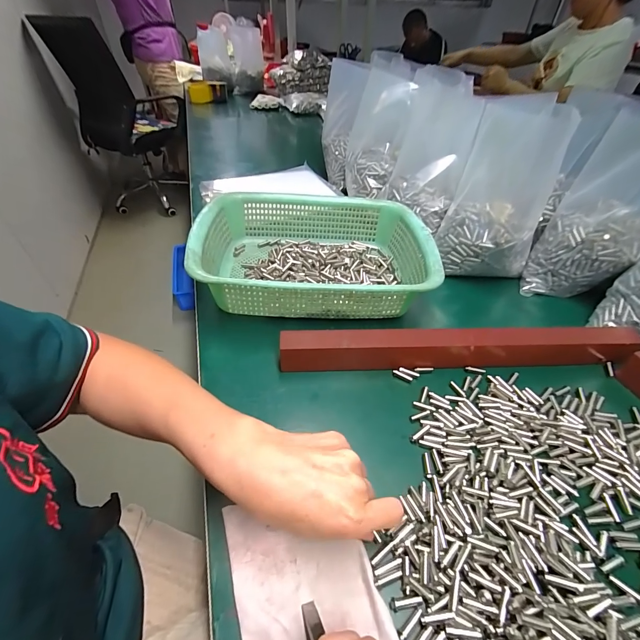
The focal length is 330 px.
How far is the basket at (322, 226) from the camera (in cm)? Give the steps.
Edge pixels: (184, 257), (443, 265)
Actual span ≈ 35.2 cm
Span in the image = √((443 - 184)² + (265 - 257)²) = 259 px
Distance = focal length × actual span / span in the image = 330 × 35.2 / 259 = 44.8 cm
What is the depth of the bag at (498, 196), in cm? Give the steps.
Edge pixels: (532, 95), (478, 276)
Actual span ≈ 26.5 cm
Span in the image = √((532 - 478)² + (276 - 95)²) = 189 px
Distance = focal length × actual span / span in the image = 330 × 26.5 / 189 = 46.3 cm
